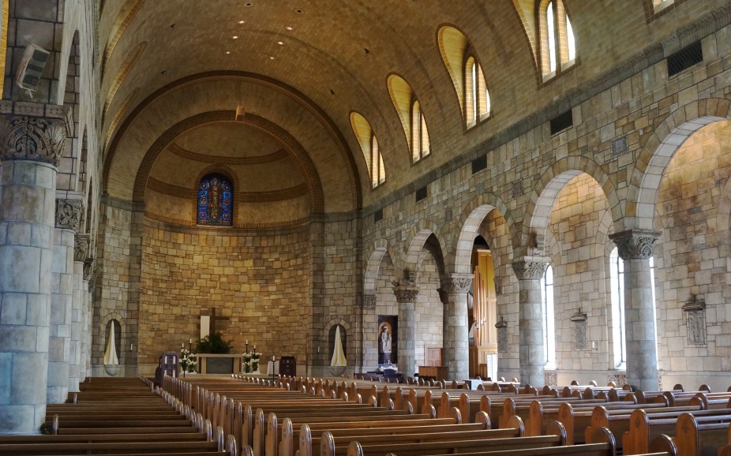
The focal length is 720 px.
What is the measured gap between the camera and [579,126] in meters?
16.3

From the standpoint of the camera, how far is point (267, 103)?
30603mm

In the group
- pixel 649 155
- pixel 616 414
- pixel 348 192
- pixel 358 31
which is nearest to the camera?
pixel 616 414

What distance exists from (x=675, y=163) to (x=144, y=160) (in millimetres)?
20084

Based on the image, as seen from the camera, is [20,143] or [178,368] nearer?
[20,143]

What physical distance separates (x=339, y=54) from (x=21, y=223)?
61.2 feet

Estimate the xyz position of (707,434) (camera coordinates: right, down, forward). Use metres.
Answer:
(3.38, 2.04, 7.07)

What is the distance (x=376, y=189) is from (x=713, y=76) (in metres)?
17.2

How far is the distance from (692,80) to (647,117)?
1.23 metres

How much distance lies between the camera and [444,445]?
5.64m

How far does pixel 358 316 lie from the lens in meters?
29.5

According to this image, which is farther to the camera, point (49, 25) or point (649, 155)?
point (649, 155)

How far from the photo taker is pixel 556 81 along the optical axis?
17222 millimetres

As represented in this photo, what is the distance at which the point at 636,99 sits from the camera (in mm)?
14554

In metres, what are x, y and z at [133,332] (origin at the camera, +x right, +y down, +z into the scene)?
(-8.96, 4.03, 27.86)

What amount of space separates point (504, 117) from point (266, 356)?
1775cm

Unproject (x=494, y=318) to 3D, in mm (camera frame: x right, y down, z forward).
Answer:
(5154, 3608, 28689)

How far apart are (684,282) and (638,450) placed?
12.7m

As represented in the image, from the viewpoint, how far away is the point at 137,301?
2805cm

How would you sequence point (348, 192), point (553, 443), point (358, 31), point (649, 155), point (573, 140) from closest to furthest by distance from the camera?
1. point (553, 443)
2. point (649, 155)
3. point (573, 140)
4. point (358, 31)
5. point (348, 192)

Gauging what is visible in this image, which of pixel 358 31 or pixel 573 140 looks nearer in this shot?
pixel 573 140

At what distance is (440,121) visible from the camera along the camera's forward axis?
22.9 metres

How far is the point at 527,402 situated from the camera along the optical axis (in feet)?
34.5
